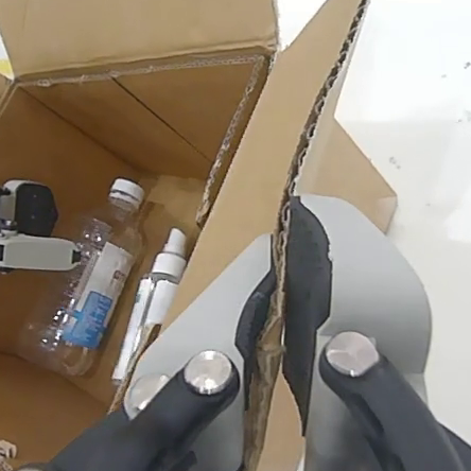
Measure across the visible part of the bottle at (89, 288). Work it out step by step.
Real size ≈ 17.1 cm
Opposite edges: (50, 367), (140, 187)
Size in the image = sqrt((140 - 50)^2 + (367 - 187)^2) = 201 px
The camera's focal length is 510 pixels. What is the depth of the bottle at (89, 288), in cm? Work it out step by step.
Depth = focal length * real size / size in the image = 510 * 17.1 / 201 = 43.4 cm
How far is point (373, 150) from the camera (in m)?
0.351
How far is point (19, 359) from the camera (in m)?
0.437
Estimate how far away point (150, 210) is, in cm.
46.9
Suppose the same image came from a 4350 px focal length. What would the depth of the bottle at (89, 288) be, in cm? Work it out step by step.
Depth = focal length * real size / size in the image = 4350 * 17.1 / 201 = 370.1 cm
